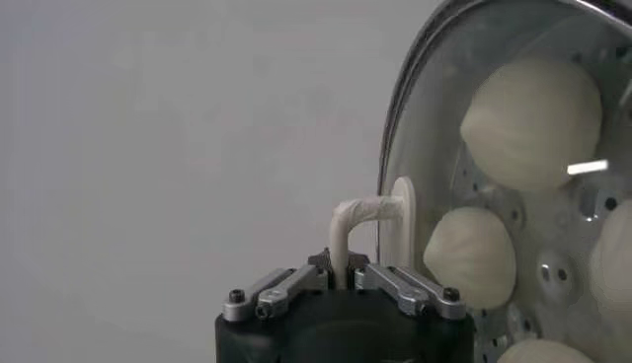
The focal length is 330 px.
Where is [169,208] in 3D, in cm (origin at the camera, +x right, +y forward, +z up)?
(-23.4, 51.0, -4.1)

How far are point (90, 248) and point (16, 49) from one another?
0.350m

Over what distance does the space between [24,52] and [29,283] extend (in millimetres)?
369

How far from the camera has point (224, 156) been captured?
20.89 inches

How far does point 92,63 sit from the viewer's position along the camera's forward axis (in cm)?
53.4

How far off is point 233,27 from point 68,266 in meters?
0.466

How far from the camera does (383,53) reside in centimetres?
57.4

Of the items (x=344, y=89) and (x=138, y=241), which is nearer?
(x=138, y=241)

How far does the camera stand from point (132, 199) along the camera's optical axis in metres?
0.507

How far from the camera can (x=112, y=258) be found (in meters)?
0.490

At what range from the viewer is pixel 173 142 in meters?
0.527

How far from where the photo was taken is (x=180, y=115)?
534mm

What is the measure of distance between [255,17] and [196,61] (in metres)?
0.131

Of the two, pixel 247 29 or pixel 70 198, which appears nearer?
pixel 70 198

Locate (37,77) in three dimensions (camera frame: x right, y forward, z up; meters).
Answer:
(-0.456, 0.522, 0.171)

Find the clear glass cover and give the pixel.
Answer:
(401, 128)

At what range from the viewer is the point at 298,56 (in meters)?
0.565

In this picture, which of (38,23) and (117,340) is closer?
(117,340)
